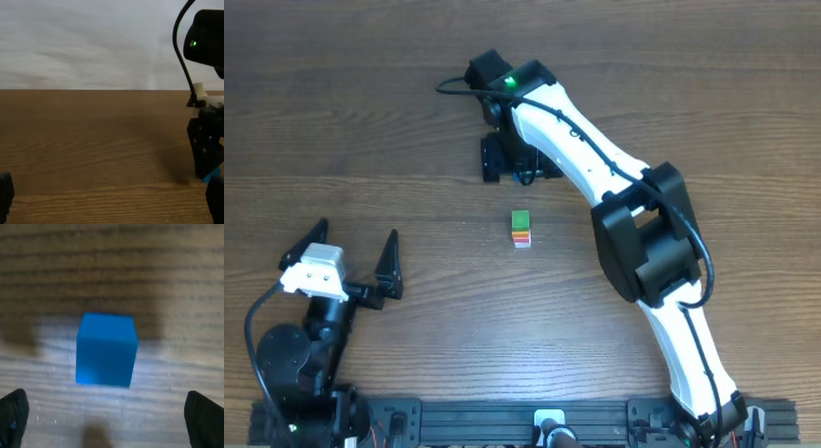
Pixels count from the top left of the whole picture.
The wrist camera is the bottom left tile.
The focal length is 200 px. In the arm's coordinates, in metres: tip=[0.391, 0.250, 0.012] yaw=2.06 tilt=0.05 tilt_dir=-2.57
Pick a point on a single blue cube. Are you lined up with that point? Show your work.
Single blue cube: pixel (107, 357)
Where the gripper would land: (107, 367)
Gap right in the image ≈ -0.001 m
Gap up in the image ≈ 0.023 m
Image right, in the arm's axes = (cos(yaw), sin(yaw)) = (cos(2.06), sin(2.06)) = (-0.470, 0.883)
Image up, in the arm's axes = (-sin(yaw), cos(yaw)) = (-0.883, -0.470)
Move = gap right * image right + gap up * image up = -0.001 * (-0.470, 0.883) + 0.023 * (-0.883, -0.470) = (-0.020, -0.012) m
Target = tip + move = (0.391, 0.250) + (-0.020, -0.012) = (0.371, 0.238) m
Distance to move = sqrt((-0.020)^2 + (-0.012)^2) = 0.023 m
Lined up (within 0.02 m)? 0.023 >= 0.02, so no
